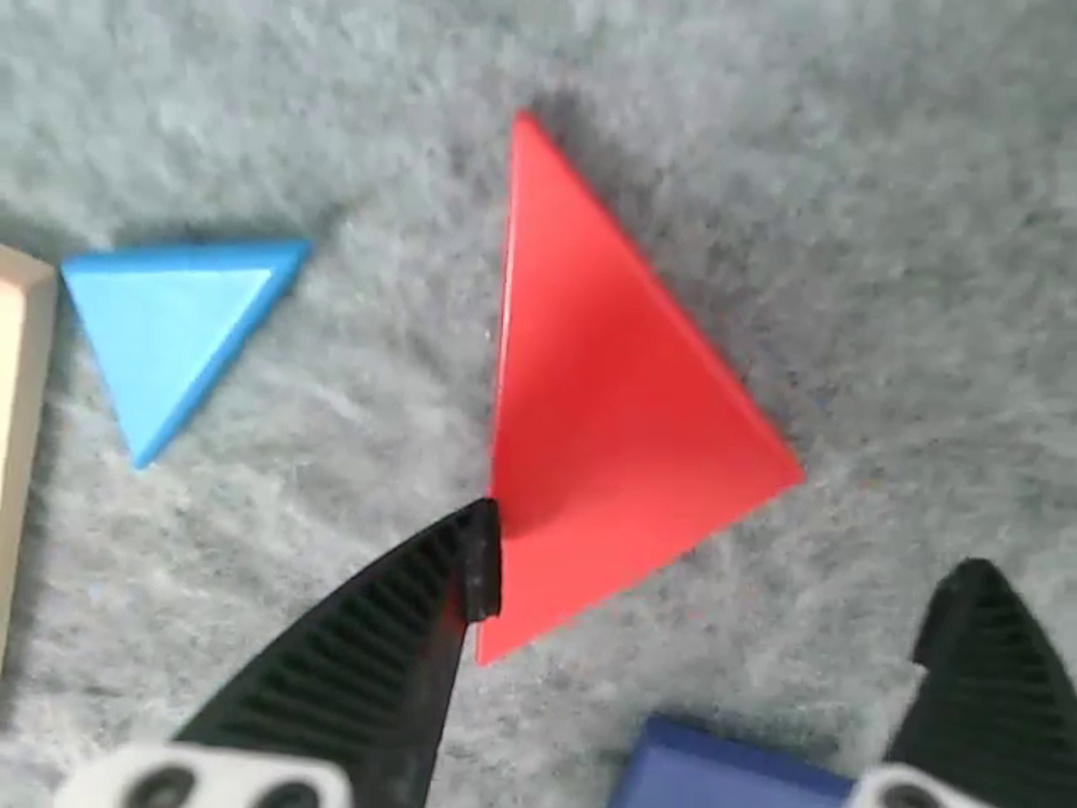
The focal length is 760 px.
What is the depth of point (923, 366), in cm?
11.9
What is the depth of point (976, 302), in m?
0.114
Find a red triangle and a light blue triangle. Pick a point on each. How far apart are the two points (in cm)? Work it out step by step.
Red triangle: pixel (615, 396), depth ≈ 11.5 cm
Light blue triangle: pixel (170, 322), depth ≈ 10.8 cm
Gap in the image plane ≈ 6.5 cm
Depth gap = 11.5 - 10.8 = 0.7 cm
Straight-line distance = √(gap in the image plane² + depth gap²) = √(6.5² + 0.7²) = 6.5 cm
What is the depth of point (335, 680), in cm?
8.7
